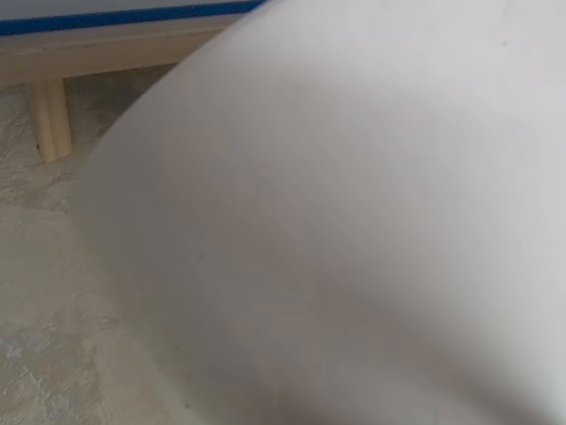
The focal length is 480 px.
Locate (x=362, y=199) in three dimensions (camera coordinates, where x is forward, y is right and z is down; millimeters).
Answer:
(93, 16, -2)

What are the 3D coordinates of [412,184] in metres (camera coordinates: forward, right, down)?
(0.092, 0.026, -0.005)

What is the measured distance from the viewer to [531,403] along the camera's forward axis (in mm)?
85

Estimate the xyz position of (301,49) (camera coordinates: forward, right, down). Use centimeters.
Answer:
(9.5, 0.4, -2.9)

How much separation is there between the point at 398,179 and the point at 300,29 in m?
0.033

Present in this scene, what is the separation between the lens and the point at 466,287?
0.090 meters

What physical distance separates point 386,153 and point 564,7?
0.052 m

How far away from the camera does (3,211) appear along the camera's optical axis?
0.281 m

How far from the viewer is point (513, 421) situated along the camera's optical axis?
3.37 inches

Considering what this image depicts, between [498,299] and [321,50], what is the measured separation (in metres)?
0.057

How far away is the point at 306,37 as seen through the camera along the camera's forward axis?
0.310ft

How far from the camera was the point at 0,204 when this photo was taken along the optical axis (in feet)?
0.922

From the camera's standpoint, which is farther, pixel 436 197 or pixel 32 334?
pixel 32 334

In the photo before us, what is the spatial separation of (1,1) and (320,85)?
168mm

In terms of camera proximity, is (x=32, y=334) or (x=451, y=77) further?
(x=32, y=334)

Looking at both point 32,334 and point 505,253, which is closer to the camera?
point 505,253

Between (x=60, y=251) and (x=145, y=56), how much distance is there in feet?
0.355

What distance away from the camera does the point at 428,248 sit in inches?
3.59

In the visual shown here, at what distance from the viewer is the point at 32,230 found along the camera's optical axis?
11.12 inches

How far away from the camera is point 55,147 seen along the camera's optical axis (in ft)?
0.952

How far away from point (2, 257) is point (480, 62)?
25.7cm
